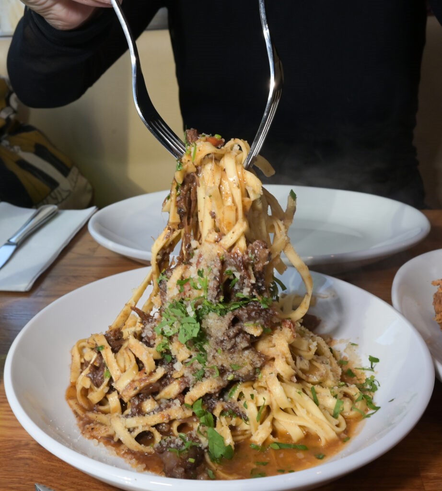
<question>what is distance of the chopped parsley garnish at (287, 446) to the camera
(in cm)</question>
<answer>40.5 cm</answer>
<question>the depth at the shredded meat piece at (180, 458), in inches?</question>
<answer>15.2 in</answer>
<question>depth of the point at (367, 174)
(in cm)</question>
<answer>91.2 cm</answer>
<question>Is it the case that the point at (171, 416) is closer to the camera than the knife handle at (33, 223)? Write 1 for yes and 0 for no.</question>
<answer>1</answer>
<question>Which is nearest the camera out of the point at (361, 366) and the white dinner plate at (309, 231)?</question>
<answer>the point at (361, 366)</answer>
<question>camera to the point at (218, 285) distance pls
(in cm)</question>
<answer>41.9 cm</answer>
